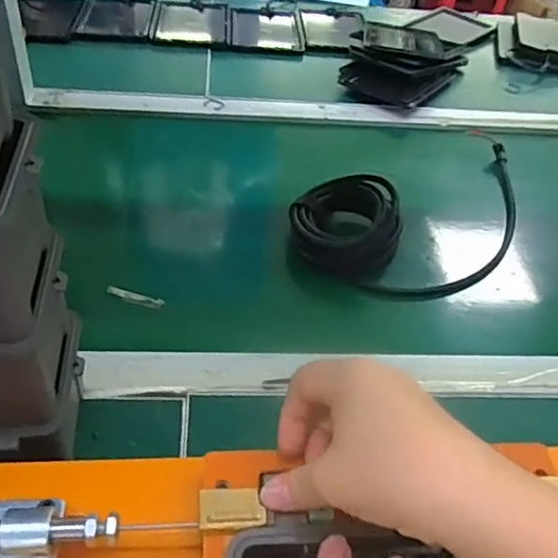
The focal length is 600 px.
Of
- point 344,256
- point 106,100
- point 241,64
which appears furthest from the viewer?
point 241,64

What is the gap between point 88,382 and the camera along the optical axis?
46.7cm

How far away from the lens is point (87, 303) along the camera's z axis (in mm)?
1671

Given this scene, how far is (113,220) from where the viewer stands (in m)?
1.61

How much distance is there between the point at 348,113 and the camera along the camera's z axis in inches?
31.37

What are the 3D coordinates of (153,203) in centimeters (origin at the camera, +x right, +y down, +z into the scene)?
(-34.3, -20.6, 165.4)

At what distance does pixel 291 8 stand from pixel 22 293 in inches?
35.77

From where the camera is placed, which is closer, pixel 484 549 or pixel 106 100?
pixel 484 549

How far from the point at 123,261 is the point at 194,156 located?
0.35 meters

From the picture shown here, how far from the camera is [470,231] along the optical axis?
755 millimetres

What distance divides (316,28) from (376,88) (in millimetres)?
217

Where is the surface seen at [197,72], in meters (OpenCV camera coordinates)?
(-0.124, -0.312, 0.918)

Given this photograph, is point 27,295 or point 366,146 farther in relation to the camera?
point 366,146

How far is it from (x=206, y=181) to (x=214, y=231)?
0.526 feet

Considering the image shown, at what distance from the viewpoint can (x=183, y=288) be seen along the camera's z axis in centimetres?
180.3

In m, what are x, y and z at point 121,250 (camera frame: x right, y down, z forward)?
(-0.435, -0.078, 1.668)

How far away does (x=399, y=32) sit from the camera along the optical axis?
36.48 inches

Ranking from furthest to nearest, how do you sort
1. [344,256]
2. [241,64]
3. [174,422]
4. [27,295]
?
1. [241,64]
2. [344,256]
3. [174,422]
4. [27,295]

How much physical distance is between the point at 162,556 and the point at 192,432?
145 millimetres

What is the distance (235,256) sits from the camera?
1.83 m

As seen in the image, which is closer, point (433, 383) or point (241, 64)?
point (433, 383)

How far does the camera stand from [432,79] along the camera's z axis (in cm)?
86.0

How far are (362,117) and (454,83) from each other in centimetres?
20.2
